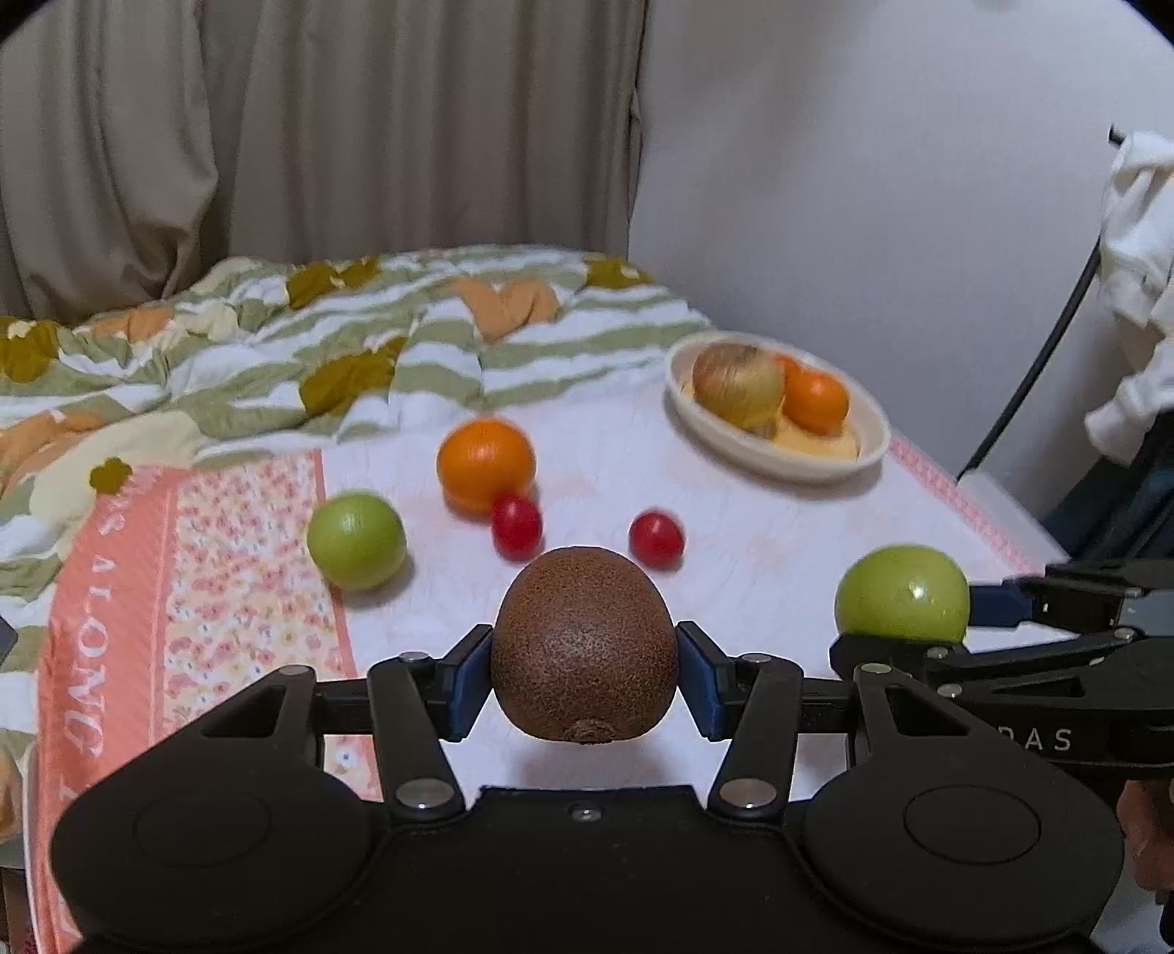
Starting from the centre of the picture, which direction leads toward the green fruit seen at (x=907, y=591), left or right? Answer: right
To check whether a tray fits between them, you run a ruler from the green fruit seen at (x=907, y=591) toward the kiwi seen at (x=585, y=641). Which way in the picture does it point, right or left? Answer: left
